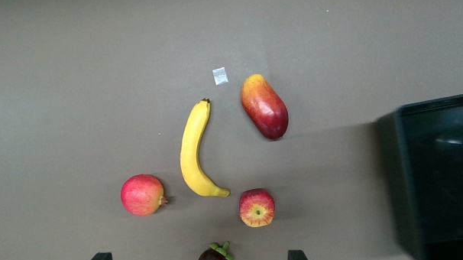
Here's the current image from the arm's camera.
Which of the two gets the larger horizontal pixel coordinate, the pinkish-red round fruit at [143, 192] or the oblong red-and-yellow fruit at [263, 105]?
The oblong red-and-yellow fruit
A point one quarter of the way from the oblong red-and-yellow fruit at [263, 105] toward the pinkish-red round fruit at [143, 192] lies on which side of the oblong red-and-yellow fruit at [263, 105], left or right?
Left
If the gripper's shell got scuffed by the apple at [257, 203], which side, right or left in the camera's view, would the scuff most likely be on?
Right
